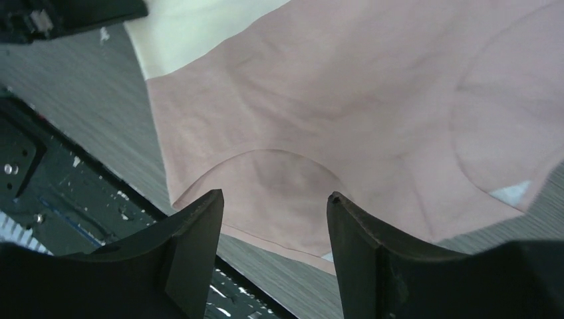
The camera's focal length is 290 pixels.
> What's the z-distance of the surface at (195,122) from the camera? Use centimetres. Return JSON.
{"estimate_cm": 24.1}
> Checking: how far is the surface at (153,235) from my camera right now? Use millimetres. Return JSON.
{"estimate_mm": 88}
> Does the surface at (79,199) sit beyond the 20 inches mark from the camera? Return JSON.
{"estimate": false}
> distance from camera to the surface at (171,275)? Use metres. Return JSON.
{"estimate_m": 0.081}
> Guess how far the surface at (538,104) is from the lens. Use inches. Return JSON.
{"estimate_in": 7.5}
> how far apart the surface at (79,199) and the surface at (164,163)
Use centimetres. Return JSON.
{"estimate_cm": 10.0}
